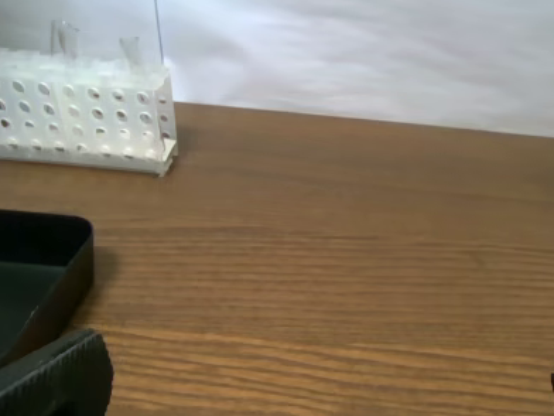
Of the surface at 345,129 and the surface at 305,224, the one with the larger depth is the surface at 345,129.
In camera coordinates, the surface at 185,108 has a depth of 62.1 centimeters.
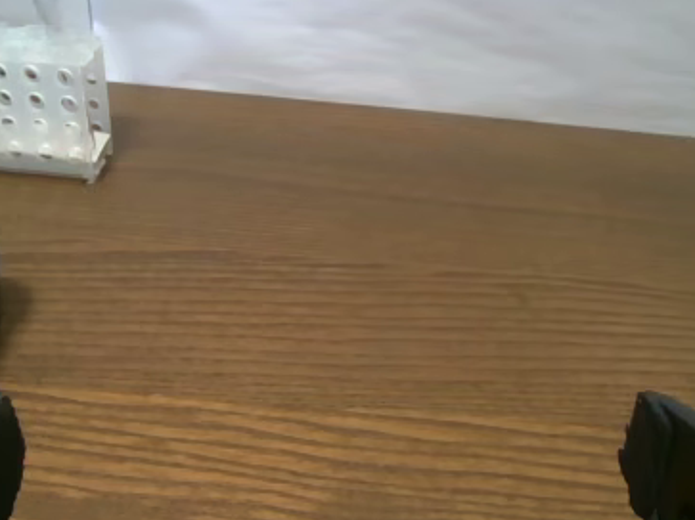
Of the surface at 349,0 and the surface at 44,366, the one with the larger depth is the surface at 349,0.
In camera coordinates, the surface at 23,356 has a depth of 31.3 centimeters.
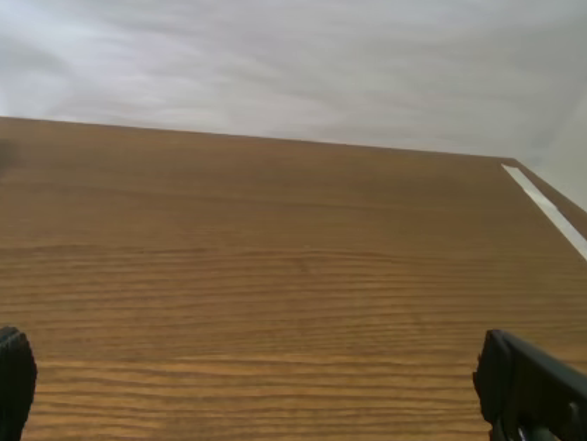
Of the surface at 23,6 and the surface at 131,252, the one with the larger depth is the surface at 23,6.
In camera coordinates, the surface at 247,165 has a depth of 56.7 centimeters.
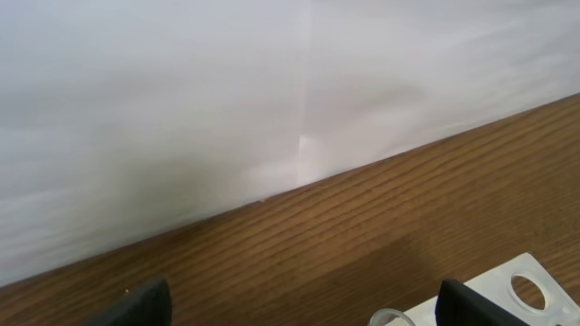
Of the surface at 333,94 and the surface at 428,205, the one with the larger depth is the surface at 428,205.
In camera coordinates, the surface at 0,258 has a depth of 23.3 centimeters.
